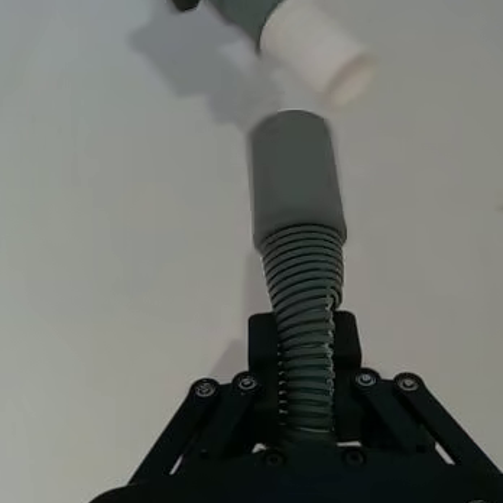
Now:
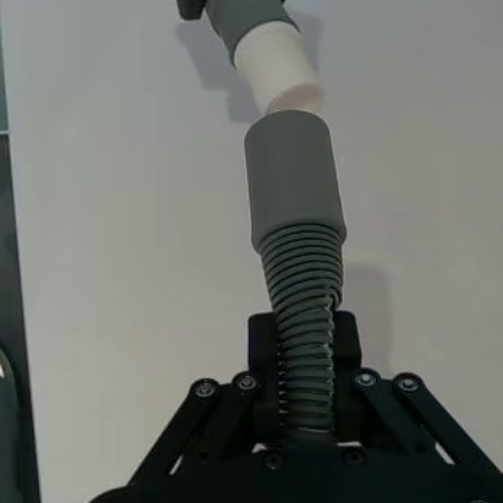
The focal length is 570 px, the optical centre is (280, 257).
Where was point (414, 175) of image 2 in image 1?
hidden
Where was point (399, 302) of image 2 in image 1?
hidden
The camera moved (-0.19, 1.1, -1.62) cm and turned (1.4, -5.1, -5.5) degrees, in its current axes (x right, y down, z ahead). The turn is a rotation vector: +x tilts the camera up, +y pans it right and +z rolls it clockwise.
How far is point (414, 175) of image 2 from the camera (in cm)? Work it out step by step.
Match in image 1: hidden, so can't triangulate
Depth ~ 36.0 cm
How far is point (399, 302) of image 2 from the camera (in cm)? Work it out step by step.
Match in image 1: hidden, so can't triangulate
Depth ~ 31.7 cm
